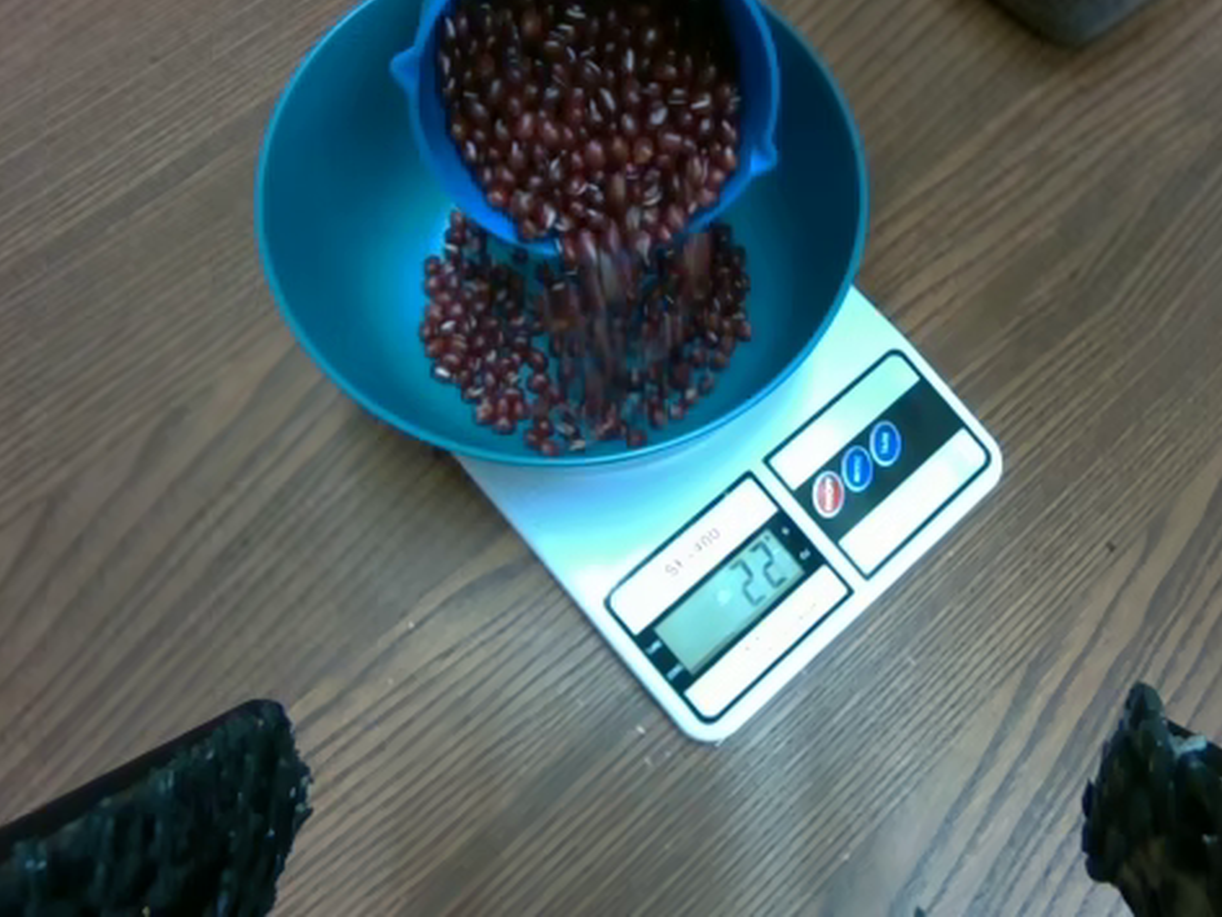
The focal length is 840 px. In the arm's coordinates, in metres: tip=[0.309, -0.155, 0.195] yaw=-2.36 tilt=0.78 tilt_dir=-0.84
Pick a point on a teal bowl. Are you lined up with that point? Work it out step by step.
Teal bowl: pixel (350, 195)
Going straight down, the gripper lands at: (679, 737)
Error right in the image ~ -0.108 m
Error up in the image ~ 0.161 m
Image right, in the arm's axes = (cos(yaw), sin(yaw)) = (cos(-2.36), sin(-2.36)) = (-0.710, -0.704)
Image up, in the arm's axes = (-sin(yaw), cos(yaw)) = (0.704, -0.710)
Move = error right * image right + error up * image up = -0.108 * (-0.710, -0.704) + 0.161 * (0.704, -0.710) = (0.190, -0.038) m
New position = tip + move = (0.309, -0.155) + (0.190, -0.038) = (0.499, -0.193) m
Distance to move = sqrt(0.190**2 + (-0.038)**2) = 0.194 m
Lined up (within 0.02 m)? 0.194 >= 0.02, so no
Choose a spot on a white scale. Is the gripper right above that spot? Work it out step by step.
White scale: pixel (723, 545)
Going straight down, the gripper lands at: (679, 737)
Error right in the image ~ 0.013 m
Error up in the image ~ 0.063 m
Image right, in the arm's axes = (cos(yaw), sin(yaw)) = (cos(-2.36), sin(-2.36)) = (-0.710, -0.704)
Image up, in the arm's axes = (-sin(yaw), cos(yaw)) = (0.704, -0.710)
Move = error right * image right + error up * image up = 0.013 * (-0.710, -0.704) + 0.063 * (0.704, -0.710) = (0.035, -0.054) m
New position = tip + move = (0.309, -0.155) + (0.035, -0.054) = (0.344, -0.209) m
Distance to move = sqrt(0.035**2 + (-0.054)**2) = 0.064 m
Lined up (within 0.02 m)? 0.064 >= 0.02, so no
